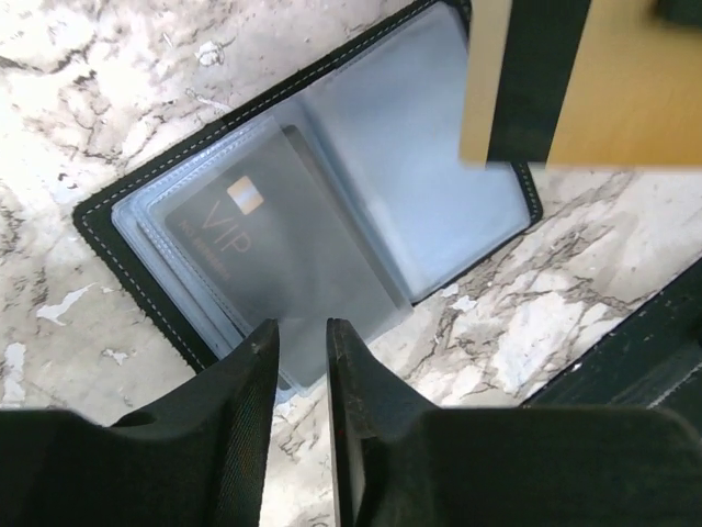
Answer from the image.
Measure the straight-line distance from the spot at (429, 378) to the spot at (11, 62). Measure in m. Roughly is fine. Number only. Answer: 0.20
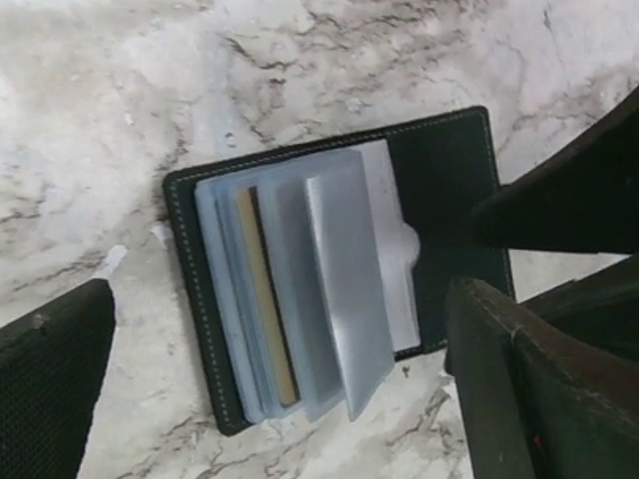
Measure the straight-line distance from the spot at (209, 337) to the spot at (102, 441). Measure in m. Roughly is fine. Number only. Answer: 0.05
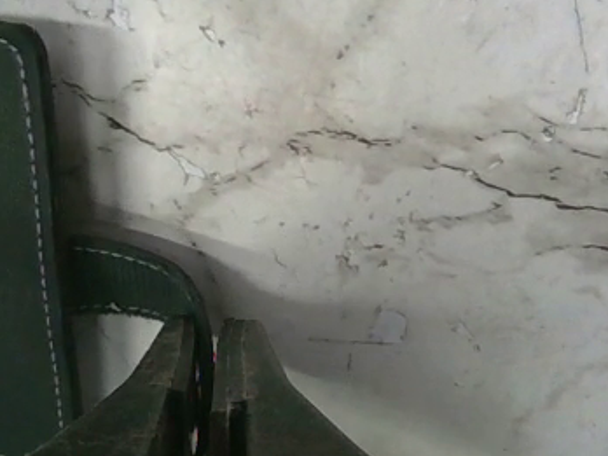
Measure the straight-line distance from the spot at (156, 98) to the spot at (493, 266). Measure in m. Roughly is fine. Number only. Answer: 0.07
